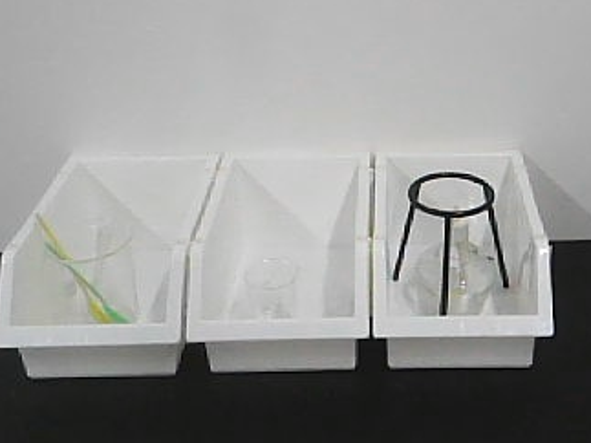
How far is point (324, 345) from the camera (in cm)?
78.0
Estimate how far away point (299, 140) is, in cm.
94.2
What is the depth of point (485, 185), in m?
0.947
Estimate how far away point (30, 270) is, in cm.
79.3
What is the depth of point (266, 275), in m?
0.921
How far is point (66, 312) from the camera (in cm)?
85.4
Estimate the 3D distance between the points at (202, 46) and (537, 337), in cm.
42.9
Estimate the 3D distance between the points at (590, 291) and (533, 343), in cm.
15.7
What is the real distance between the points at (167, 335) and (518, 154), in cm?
40.0
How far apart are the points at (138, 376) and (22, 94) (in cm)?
32.5
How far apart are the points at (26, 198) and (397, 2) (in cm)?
45.3
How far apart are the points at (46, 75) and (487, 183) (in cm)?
46.4
